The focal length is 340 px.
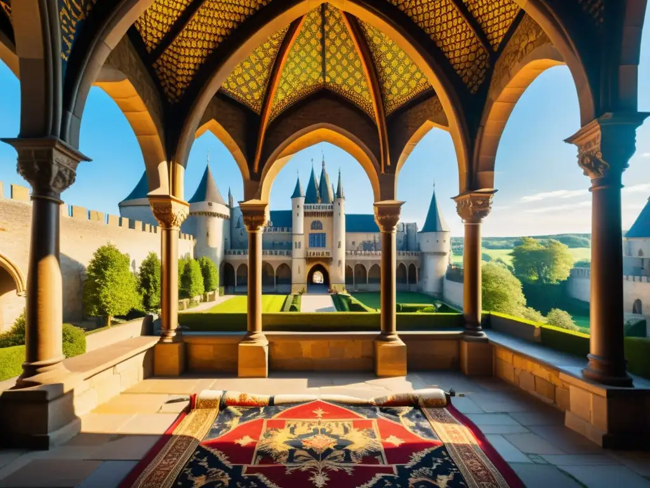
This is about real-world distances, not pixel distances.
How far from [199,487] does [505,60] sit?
7.23 m

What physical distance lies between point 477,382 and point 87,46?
8015 millimetres

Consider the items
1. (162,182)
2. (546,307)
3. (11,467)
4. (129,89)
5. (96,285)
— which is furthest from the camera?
(546,307)

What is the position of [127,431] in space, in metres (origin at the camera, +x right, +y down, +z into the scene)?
(-2.52, 2.40, 4.38)

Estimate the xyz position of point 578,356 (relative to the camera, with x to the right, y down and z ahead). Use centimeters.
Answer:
(428, 190, 577)

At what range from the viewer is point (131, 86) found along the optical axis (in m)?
5.51

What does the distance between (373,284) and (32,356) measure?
4260 centimetres

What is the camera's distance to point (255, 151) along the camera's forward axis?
7996 millimetres

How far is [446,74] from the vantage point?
636 centimetres

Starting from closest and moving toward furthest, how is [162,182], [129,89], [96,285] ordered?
1. [129,89]
2. [162,182]
3. [96,285]

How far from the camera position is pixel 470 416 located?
4.86m

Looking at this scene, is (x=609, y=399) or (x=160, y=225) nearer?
(x=609, y=399)

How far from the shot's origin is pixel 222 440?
4.08m

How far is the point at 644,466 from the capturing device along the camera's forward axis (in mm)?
3568

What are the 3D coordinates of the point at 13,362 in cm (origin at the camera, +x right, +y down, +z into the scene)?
(-659, 250, 721)

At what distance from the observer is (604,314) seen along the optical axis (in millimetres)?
4199

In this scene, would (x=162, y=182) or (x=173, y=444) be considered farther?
(x=162, y=182)

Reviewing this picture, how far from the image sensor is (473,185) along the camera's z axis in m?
6.89

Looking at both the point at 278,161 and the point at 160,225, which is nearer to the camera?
the point at 160,225

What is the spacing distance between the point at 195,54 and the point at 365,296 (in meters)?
33.9

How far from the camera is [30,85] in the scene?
3.95 m

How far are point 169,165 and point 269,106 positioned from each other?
8.44ft

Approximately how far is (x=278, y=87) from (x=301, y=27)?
140cm
